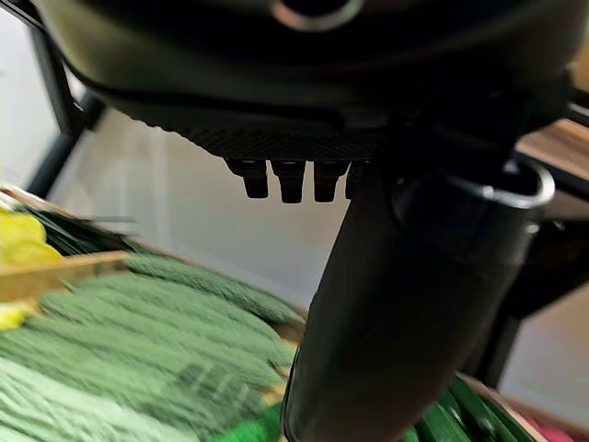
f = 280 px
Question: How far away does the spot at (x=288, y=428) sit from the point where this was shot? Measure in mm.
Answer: approximately 110 mm

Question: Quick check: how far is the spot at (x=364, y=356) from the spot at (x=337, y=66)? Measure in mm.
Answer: approximately 64 mm

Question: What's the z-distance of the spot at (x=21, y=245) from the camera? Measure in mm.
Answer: approximately 348 mm

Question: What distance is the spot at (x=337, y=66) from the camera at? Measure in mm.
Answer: approximately 46 mm

